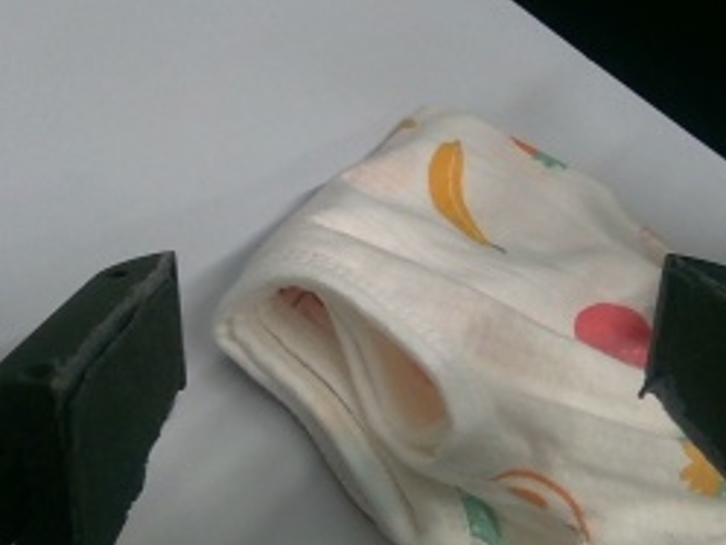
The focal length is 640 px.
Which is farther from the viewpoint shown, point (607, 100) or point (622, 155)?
point (607, 100)

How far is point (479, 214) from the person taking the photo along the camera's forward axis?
19.4cm

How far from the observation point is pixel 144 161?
0.16 meters

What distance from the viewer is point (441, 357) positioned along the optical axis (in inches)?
4.55

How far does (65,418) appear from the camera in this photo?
6.0 centimetres

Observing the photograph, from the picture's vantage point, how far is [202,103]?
0.19 meters

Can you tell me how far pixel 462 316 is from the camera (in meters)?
0.13

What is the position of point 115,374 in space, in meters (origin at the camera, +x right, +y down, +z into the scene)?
(-0.028, 0.011, 0.071)

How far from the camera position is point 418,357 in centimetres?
11.3

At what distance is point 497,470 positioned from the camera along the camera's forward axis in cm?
11.3

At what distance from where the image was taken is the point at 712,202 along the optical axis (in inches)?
13.12

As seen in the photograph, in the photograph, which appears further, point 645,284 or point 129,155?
point 645,284

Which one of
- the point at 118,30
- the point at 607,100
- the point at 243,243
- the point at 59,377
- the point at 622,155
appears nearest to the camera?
the point at 59,377

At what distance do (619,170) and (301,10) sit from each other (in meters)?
0.17

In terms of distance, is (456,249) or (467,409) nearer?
(467,409)

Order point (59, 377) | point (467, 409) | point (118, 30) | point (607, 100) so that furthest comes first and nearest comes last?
point (607, 100)
point (118, 30)
point (467, 409)
point (59, 377)

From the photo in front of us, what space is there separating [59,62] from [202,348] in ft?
0.32

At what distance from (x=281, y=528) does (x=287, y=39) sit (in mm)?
186

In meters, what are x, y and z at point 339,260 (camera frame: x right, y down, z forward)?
(-0.005, -0.002, 0.126)

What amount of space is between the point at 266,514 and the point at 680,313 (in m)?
0.08

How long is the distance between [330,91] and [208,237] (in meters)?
0.10

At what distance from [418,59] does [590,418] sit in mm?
205

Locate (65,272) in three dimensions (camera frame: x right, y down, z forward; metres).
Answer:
(-0.062, 0.000, 0.132)
